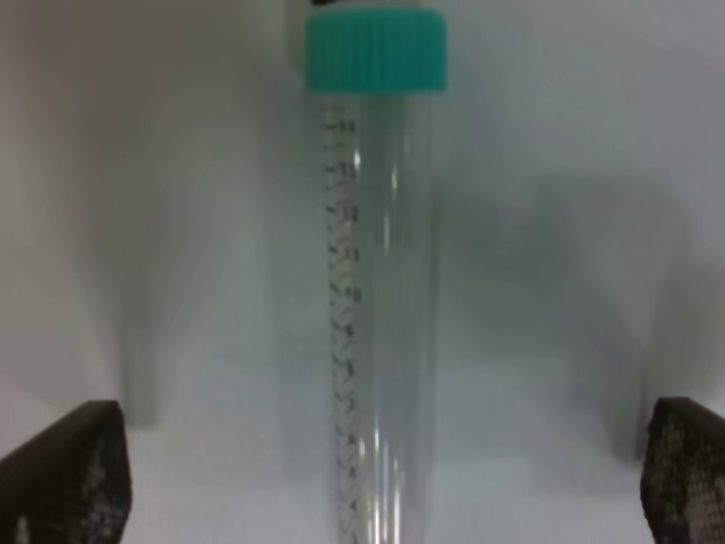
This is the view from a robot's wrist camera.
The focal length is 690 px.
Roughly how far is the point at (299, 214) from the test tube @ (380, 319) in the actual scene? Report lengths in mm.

Estimated: 25 mm.

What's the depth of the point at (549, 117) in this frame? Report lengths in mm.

It's roughly 123 mm from the lens.

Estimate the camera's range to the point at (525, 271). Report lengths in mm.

It's 130 mm away.

